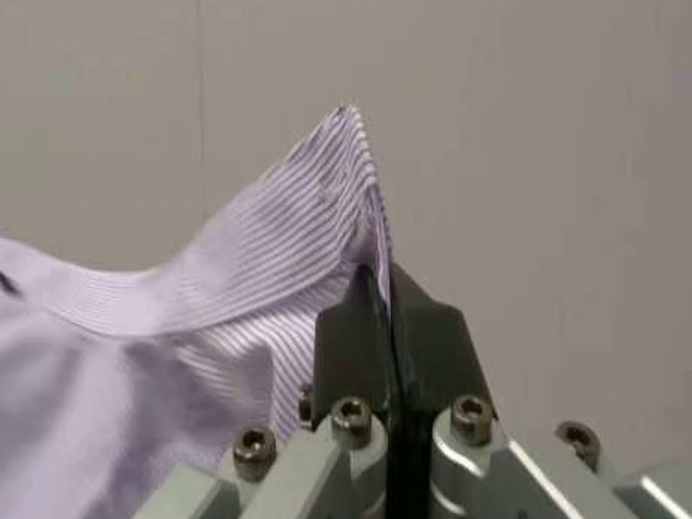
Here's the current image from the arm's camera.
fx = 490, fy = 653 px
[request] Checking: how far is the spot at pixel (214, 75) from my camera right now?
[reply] 587mm.
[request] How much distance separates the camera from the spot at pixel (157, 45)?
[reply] 609mm.
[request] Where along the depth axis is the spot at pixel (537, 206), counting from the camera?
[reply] 483mm.
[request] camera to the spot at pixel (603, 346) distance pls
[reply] 477mm.
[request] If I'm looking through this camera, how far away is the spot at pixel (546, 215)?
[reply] 482mm.
